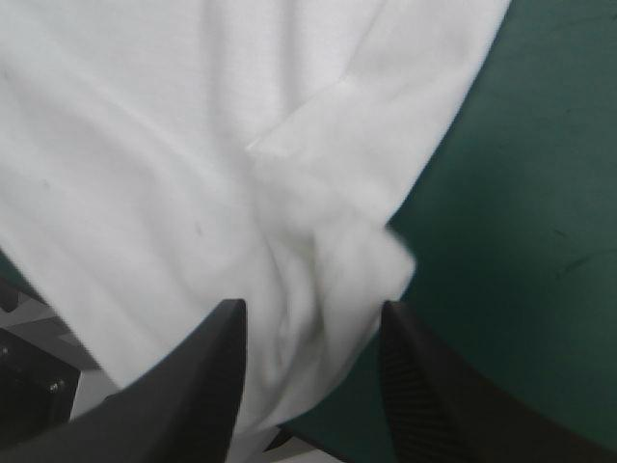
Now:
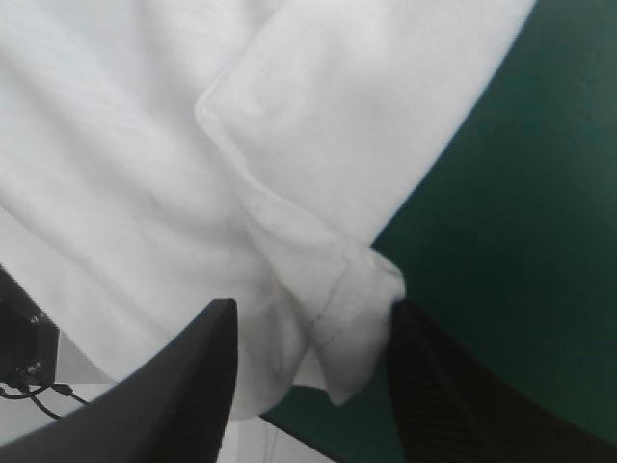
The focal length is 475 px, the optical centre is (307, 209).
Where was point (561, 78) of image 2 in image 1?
[483, 147]
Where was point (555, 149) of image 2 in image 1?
[486, 191]
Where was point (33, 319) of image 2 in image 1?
[50, 388]
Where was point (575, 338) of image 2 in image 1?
[516, 325]
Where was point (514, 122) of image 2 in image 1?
[458, 175]
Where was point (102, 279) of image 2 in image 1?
[153, 313]
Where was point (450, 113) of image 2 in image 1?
[418, 170]
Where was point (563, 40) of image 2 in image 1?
[482, 125]
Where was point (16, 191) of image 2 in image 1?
[91, 244]
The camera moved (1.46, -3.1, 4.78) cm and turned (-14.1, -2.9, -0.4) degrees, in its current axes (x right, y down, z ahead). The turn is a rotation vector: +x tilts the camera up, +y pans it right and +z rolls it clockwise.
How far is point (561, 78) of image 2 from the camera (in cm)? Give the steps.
Match in image 1: (483, 147)
Lens distortion: small
With the camera's turn undone = (483, 147) rotated by (14.1, 2.9, 0.4) degrees = (525, 20)
Parallax in y = 20 − 78 = -58 px
Pixels from centre = 20 − 209 = -189 px
Depth = (focal length × move down − pixels from centre × move ahead) / parallax = (475 × (-3.1) − (-189) × 4.78) / (-58) = (-1472.5 − (-903.42)) / (-58) = -569.08 / (-58) = 9.8 cm
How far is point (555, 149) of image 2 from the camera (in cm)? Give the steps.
Match in image 1: (486, 191)
Lens distortion: small
With the camera's turn undone = (486, 191) rotated by (14.1, 2.9, 0.4) degrees = (523, 70)
Parallax in y = 70 − 149 = -79 px
Pixels from centre = 70 − 209 = -139 px
Depth = (focal length × move down − pixels from centre × move ahead) / parallax = (475 × (-3.1) − (-139) × 4.78) / (-79) = (-1472.5 − (-664.42)) / (-79) = -808.08 / (-79) = 10.2 cm
